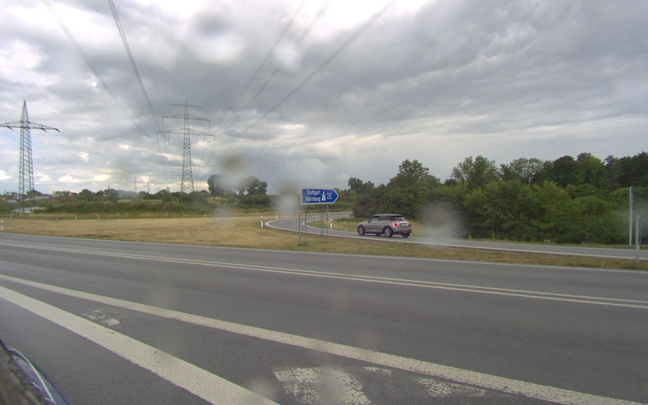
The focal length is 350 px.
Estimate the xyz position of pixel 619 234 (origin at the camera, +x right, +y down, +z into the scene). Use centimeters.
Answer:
(2336, 244, 2816)

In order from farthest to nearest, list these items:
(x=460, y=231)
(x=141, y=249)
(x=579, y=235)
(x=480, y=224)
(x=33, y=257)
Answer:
1. (x=460, y=231)
2. (x=480, y=224)
3. (x=579, y=235)
4. (x=141, y=249)
5. (x=33, y=257)

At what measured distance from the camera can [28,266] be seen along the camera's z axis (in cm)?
942

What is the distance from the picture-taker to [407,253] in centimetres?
1263

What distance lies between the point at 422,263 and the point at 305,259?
3496 millimetres

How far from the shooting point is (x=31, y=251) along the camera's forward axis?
13912 mm

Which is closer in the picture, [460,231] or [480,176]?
[460,231]

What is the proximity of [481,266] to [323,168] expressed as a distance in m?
9.15

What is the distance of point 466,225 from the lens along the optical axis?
3892 cm

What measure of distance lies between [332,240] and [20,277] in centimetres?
1374

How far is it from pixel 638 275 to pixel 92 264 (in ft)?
44.5

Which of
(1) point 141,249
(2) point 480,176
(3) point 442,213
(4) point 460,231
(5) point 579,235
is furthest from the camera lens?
(2) point 480,176

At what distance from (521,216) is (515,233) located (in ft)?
5.94

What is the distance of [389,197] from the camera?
67.8 metres

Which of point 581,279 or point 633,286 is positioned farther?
point 581,279

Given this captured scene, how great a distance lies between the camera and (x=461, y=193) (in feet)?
133

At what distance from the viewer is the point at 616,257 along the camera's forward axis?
11.0 metres

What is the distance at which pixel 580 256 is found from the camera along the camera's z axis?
1097 centimetres

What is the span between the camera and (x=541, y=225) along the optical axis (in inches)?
1264

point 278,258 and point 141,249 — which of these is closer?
point 278,258

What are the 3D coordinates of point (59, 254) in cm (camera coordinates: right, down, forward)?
(-984, 187, 1272)

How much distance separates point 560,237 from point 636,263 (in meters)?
25.5

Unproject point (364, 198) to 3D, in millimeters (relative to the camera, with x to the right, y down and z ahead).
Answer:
(8448, -771, 73637)
